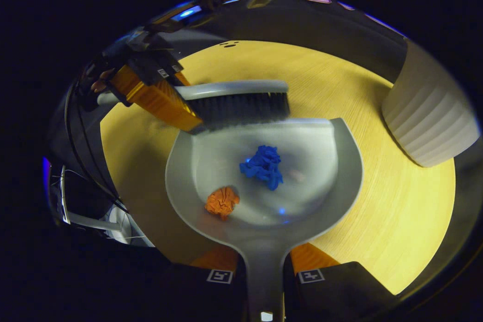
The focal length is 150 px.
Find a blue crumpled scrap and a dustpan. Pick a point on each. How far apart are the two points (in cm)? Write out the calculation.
Blue crumpled scrap: at (263, 167), depth ≈ 15.7 cm
Dustpan: at (336, 184), depth ≈ 14.3 cm
Offset across the image ≈ 8.1 cm
Depth offset = 15.7 − 14.3 = 1.4 cm
Distance = √(offset across the image² + depth offset²) = √(8.1² + 1.4²) = 8.2 cm
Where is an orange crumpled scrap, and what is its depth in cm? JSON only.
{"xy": [222, 202], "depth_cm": 14.4}
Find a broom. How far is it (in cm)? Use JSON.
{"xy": [240, 104], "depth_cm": 14.2}
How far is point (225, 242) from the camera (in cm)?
10.2
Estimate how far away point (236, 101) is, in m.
0.14
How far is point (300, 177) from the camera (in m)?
0.15
